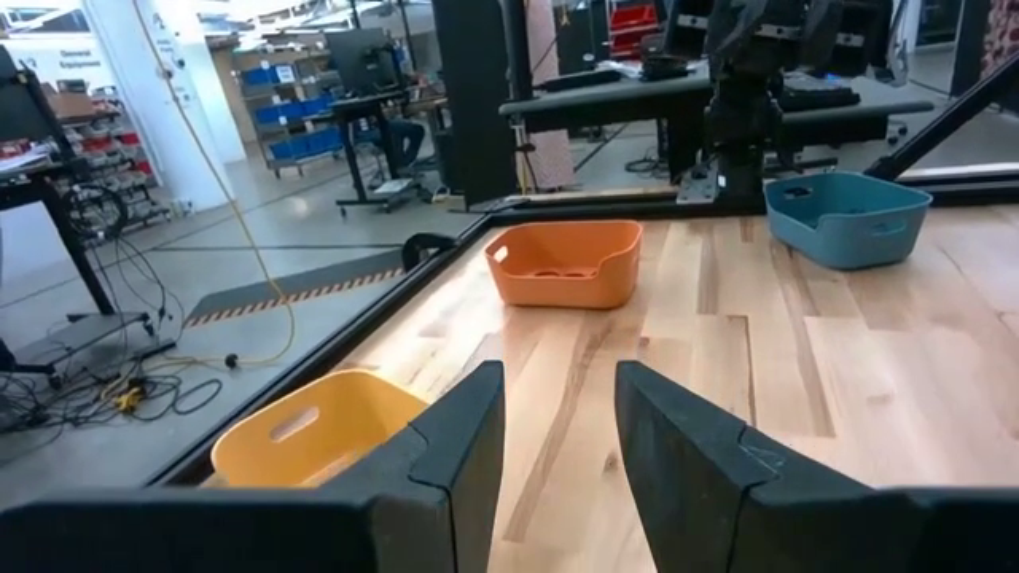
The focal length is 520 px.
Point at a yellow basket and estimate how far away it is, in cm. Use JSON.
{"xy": [316, 430], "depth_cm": 34.4}
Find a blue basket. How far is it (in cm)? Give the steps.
Position in the image: (847, 201)
Edge pixels: (765, 201), (915, 238)
Size in the image = sqrt((915 - 765)**2 + (238 - 201)**2) = 154 px
True size ~ 15.9 cm
Depth = focal length * true size / size in the image = 520 * 15.9 / 154 = 53.7 cm
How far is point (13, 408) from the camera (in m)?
2.321
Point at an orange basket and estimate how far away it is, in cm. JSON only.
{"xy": [561, 263], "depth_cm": 59.4}
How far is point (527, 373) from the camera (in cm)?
42.4
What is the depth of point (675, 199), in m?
0.756
